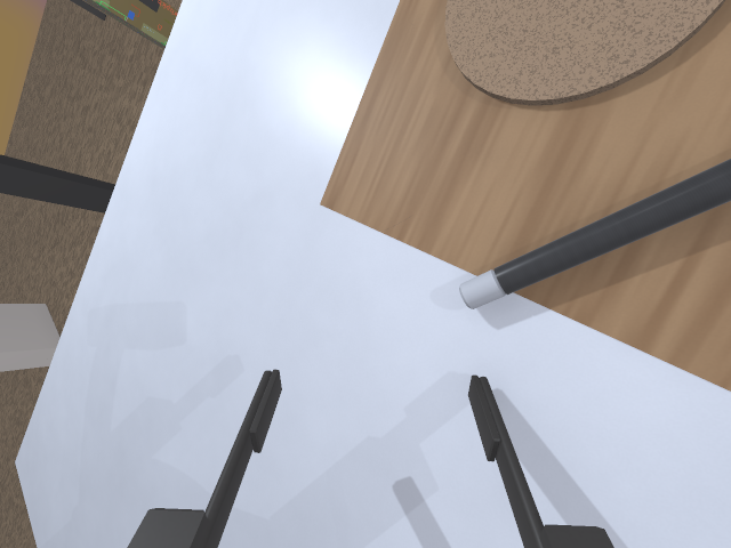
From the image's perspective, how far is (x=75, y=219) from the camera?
2.219m

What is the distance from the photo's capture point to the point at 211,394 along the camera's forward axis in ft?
0.717

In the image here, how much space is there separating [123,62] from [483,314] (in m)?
2.697

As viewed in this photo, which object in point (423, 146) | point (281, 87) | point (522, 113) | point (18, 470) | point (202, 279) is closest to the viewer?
point (522, 113)

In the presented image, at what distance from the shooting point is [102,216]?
2.018 metres

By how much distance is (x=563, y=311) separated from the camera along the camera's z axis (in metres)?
0.120

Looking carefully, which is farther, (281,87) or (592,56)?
(281,87)

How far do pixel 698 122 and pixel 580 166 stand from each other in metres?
0.032

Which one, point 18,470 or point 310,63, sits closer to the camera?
point 310,63

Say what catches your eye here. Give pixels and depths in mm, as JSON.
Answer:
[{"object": "pen", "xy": [604, 235], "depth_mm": 107}]

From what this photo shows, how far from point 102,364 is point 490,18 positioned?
0.370 meters

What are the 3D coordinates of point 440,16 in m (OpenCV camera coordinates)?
(0.033, -0.115, 0.154)

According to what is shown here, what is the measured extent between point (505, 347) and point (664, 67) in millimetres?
105

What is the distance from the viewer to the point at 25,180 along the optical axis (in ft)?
4.252

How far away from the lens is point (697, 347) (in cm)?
10.2

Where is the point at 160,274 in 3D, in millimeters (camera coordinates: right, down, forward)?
(-155, 0, 261)

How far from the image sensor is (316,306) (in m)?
0.179

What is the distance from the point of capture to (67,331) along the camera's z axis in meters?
0.344
